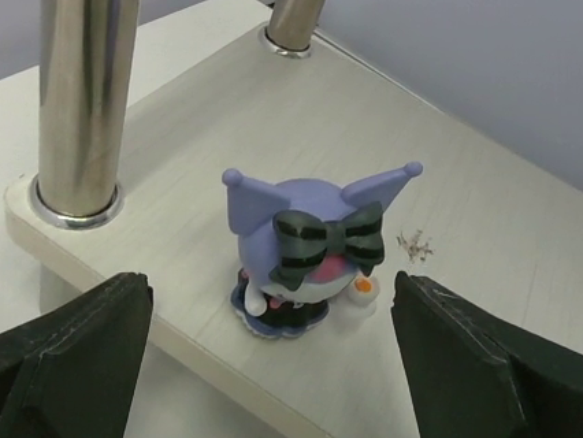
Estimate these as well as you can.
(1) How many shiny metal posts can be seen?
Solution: Two
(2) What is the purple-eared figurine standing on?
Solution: A pale shelf-like board
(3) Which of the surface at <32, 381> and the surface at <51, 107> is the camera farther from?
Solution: The surface at <51, 107>.
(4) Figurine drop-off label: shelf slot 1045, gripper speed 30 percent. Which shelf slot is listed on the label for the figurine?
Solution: The figurine's label lists shelf slot 1045.
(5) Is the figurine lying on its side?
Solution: No
